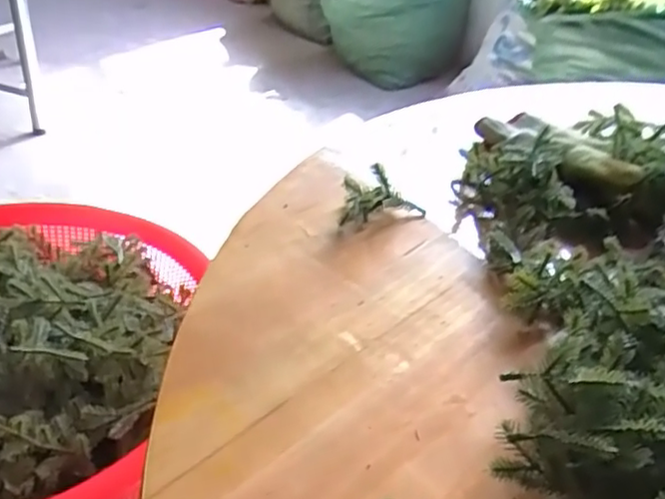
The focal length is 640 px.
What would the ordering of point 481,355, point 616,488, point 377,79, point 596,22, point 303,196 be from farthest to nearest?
point 377,79 → point 596,22 → point 303,196 → point 481,355 → point 616,488

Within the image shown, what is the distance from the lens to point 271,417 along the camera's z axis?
344mm

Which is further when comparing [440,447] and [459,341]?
[459,341]

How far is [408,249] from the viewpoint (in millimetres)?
488

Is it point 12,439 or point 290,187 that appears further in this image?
point 290,187

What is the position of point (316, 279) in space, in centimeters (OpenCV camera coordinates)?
(-1.1, 2.1, 44.4)

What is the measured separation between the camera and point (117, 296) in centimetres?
58.8

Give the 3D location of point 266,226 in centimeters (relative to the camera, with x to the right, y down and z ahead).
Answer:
(-5.2, -1.8, 50.1)

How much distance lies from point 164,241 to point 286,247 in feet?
0.914

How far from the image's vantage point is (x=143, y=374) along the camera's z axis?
53.7 centimetres

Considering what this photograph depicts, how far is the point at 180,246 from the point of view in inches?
28.10

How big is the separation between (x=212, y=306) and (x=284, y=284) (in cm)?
5.2

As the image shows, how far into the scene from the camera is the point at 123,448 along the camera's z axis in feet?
1.607

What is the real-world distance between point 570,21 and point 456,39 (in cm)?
71.7

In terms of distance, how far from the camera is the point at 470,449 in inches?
13.29

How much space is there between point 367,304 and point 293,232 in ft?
0.317

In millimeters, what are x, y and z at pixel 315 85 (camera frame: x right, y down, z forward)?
(-71, -669, 2623)

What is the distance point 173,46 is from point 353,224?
78.72 inches

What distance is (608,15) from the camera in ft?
6.304

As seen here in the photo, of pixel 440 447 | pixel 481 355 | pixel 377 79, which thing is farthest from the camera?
pixel 377 79

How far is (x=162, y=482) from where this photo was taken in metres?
0.305

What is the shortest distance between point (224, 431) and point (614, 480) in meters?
0.187

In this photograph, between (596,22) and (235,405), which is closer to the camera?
(235,405)
